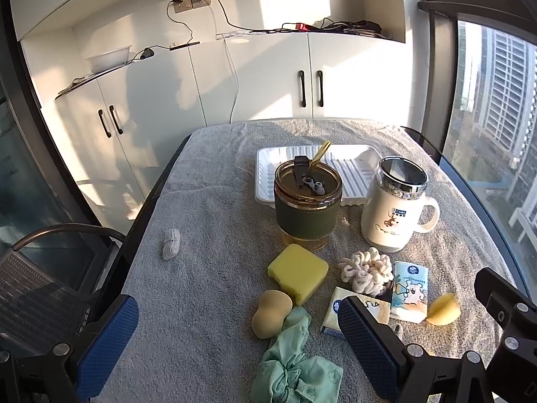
[request] To move the white tray @ x=353, y=162 farther from the frame's centre, would a right or left pan of the camera help?
[reply] left
[request] For someone facing the lens head-on, which arm, left or right, would have to reach across their body to touch the white tray @ x=353, y=162?
[reply] right
